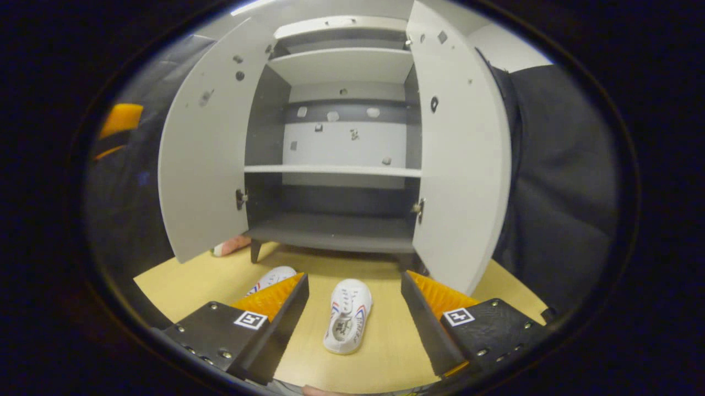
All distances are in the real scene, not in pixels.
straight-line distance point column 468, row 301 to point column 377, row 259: 19.8 inches
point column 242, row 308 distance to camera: 2.9 inches
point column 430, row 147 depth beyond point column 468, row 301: 10.4 inches
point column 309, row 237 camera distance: 17.9 inches
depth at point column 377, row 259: 22.1 inches
